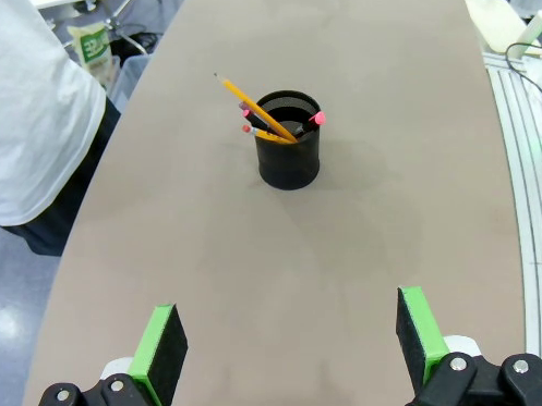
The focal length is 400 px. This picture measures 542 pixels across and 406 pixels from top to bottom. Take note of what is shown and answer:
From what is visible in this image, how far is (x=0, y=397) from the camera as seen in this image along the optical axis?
4.105 feet

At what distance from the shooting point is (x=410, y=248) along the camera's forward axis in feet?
1.518

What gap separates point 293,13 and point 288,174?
0.396 metres

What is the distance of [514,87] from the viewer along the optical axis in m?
0.758

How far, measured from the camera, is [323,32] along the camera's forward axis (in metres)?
0.669

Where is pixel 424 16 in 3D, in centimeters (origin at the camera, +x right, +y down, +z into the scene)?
(30.1, -36.7, 68.1)

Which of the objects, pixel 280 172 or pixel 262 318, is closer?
pixel 262 318

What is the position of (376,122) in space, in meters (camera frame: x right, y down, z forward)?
(0.155, -0.118, 0.559)

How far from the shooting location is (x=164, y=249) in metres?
0.488

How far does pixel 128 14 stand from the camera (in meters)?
2.484

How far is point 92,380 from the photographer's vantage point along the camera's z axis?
0.410 meters

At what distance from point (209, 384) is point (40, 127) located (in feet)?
1.640

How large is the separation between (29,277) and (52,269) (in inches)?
5.22

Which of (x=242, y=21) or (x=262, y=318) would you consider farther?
(x=242, y=21)

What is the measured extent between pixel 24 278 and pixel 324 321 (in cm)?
158.5

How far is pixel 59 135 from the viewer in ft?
2.079

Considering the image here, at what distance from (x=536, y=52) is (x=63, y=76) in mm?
1131

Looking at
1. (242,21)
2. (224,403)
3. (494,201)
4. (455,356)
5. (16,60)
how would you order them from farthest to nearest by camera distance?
(242,21) > (16,60) > (494,201) > (224,403) > (455,356)

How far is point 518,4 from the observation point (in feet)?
7.016

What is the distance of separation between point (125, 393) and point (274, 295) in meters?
0.361

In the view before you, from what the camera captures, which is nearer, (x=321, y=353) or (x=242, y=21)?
(x=321, y=353)

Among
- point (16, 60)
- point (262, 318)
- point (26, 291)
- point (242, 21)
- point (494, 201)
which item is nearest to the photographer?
point (262, 318)

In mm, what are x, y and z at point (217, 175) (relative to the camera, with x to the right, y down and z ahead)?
(-73, -37, 534)
